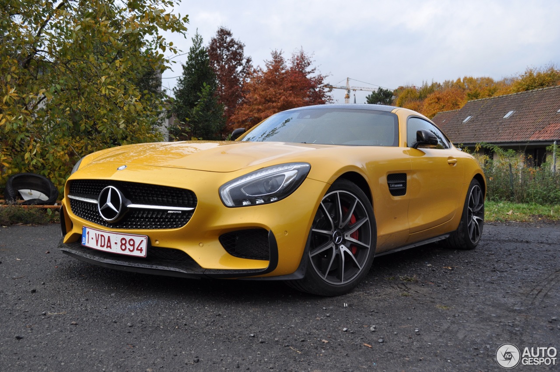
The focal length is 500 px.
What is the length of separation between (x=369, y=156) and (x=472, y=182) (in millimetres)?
2213

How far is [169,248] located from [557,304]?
2447 millimetres

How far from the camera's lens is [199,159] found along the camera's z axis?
3.18 m

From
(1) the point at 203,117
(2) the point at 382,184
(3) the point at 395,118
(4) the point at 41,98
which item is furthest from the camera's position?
(1) the point at 203,117

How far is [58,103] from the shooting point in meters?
7.00

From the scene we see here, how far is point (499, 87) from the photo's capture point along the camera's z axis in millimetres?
50938

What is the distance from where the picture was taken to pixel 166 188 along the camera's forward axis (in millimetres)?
2939

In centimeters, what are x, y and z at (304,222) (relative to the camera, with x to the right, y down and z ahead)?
(14, 21, 287)

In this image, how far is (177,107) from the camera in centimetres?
972

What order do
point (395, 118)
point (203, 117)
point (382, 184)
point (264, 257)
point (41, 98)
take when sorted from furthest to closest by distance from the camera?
point (203, 117), point (41, 98), point (395, 118), point (382, 184), point (264, 257)

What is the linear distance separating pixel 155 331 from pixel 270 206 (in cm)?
89

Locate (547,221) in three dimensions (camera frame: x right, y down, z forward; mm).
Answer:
(4713, 621, 8812)

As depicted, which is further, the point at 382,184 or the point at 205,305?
the point at 382,184

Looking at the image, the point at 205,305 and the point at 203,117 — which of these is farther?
the point at 203,117

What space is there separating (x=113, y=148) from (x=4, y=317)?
5.62ft

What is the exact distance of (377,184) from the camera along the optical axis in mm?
3543

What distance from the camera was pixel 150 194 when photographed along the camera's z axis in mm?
2988

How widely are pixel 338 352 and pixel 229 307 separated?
832 millimetres

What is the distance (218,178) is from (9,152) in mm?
5466

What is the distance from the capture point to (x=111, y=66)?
743 cm

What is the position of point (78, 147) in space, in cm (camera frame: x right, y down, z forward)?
(-315, -61, 781)

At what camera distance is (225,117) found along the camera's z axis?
27828mm

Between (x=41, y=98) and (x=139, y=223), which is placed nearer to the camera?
(x=139, y=223)
